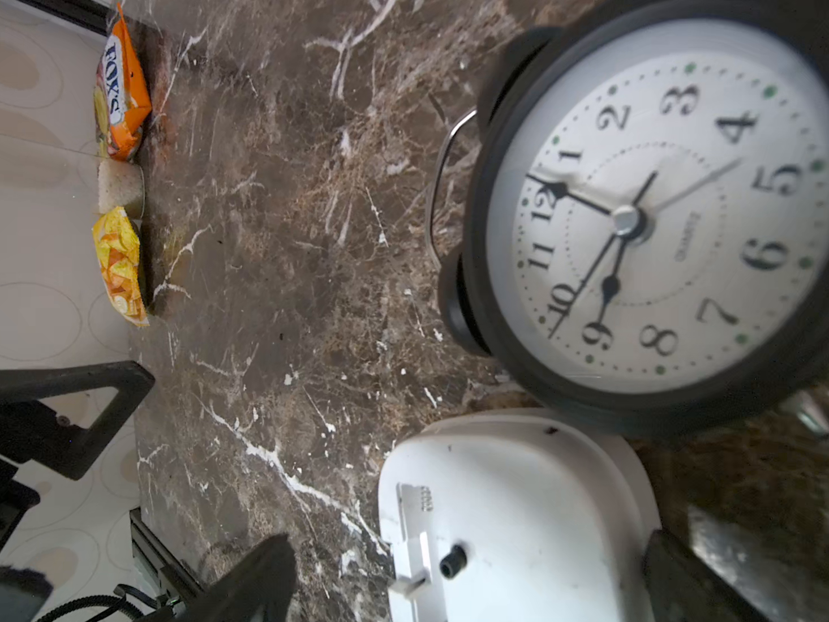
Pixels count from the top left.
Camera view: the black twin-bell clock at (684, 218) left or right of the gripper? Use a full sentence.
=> To grasp the black twin-bell clock at (684, 218), the jaws have to slide right.
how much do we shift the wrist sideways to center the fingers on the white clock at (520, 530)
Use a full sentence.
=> The left/right gap between the gripper fingers and the white clock at (520, 530) measures 1.3 centimetres right.
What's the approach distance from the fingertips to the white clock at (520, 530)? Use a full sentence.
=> The white clock at (520, 530) lies ahead of the gripper tips, along the gripper axis, by 0.7 centimetres.
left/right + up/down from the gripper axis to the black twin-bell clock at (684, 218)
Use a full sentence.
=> In the end effector's frame, pointing the fingers straight at the black twin-bell clock at (684, 218) calls for a shift of 4.3 centimetres right and 7.3 centimetres up.
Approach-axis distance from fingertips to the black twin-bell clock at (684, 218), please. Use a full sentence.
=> The forward distance from the fingertips along the gripper's axis to the black twin-bell clock at (684, 218) is 1.6 centimetres.
